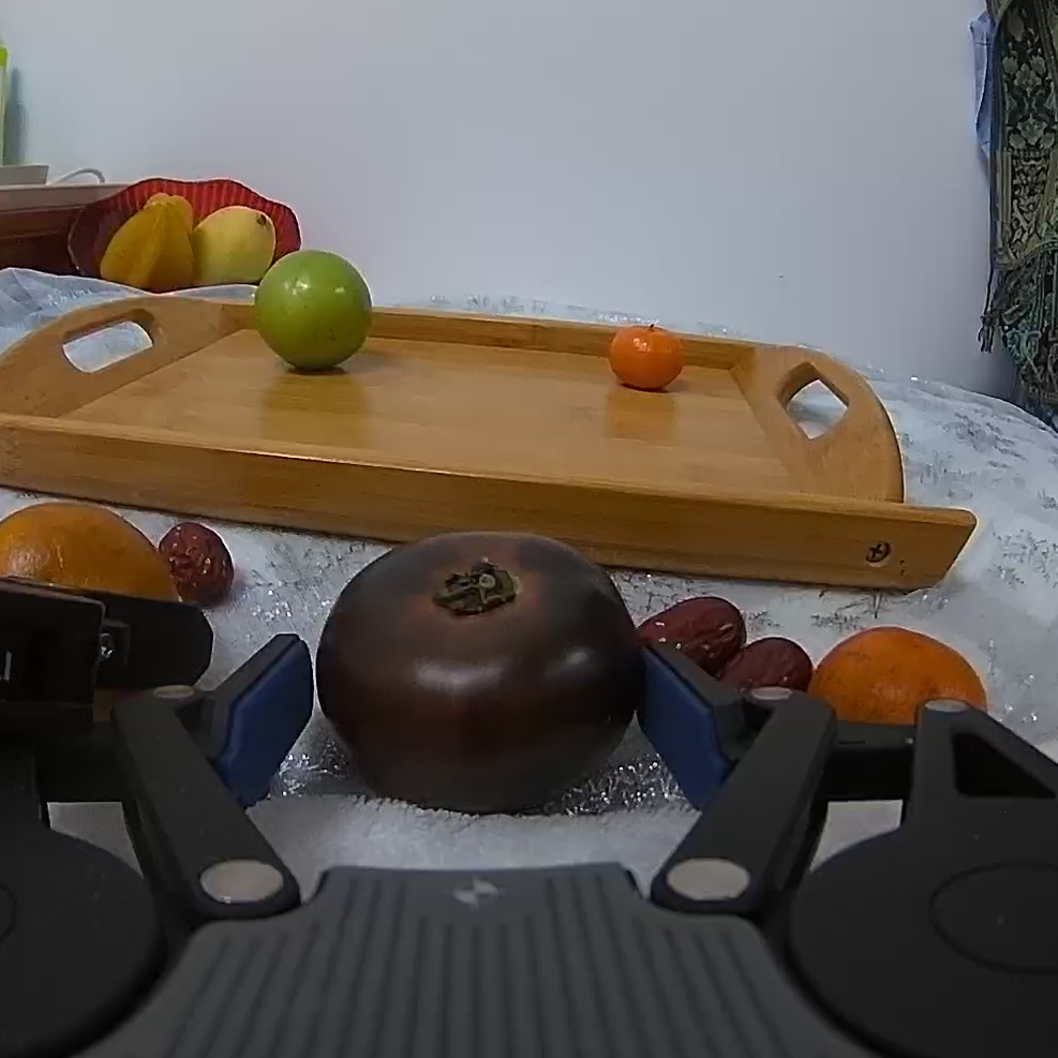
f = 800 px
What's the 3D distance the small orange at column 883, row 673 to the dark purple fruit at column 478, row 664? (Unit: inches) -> 3.5in
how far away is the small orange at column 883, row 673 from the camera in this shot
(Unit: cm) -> 14.7cm
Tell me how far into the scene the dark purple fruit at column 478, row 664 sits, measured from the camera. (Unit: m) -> 0.121m
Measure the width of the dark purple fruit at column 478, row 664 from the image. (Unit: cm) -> 5.5cm
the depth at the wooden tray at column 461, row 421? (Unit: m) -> 0.333m
